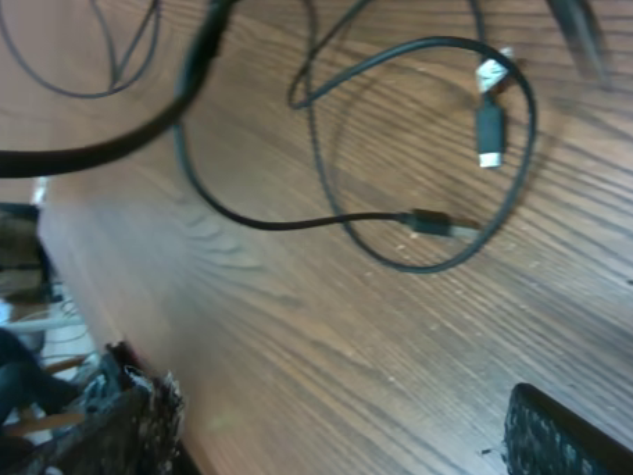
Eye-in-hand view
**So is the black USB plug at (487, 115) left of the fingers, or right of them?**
right

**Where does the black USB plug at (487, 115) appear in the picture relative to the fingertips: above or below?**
above

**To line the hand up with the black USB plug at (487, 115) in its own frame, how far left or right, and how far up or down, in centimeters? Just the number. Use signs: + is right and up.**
(6, 4)

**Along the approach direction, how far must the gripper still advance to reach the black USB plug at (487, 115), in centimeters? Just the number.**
14

